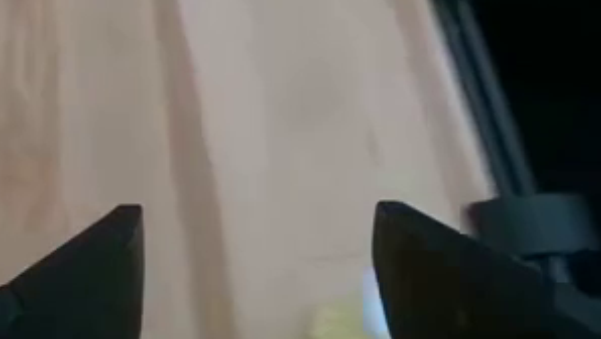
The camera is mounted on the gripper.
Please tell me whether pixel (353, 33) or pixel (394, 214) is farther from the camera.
pixel (353, 33)
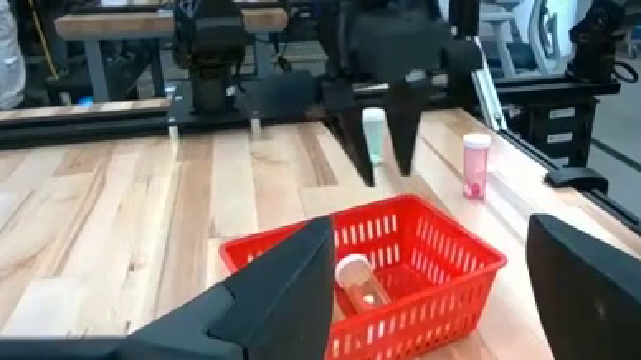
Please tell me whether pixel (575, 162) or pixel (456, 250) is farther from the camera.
pixel (575, 162)
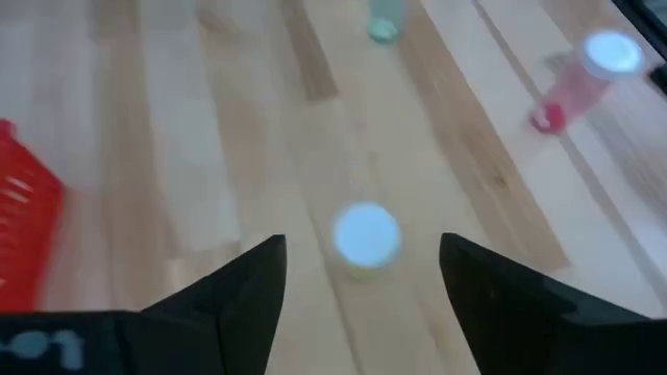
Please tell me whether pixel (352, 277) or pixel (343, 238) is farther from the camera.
pixel (352, 277)
